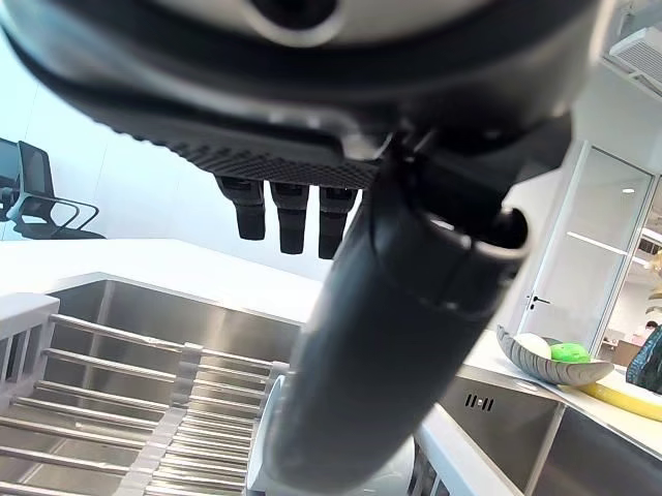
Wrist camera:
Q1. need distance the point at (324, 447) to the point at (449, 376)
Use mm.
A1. The distance is about 32 mm.

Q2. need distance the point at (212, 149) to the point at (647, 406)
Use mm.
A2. The distance is about 763 mm.

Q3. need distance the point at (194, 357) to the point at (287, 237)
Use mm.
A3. The distance is about 213 mm.

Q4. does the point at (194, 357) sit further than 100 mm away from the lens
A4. Yes.

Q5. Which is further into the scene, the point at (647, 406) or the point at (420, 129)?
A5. The point at (647, 406).

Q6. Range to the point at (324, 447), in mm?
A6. About 69 mm from the camera.

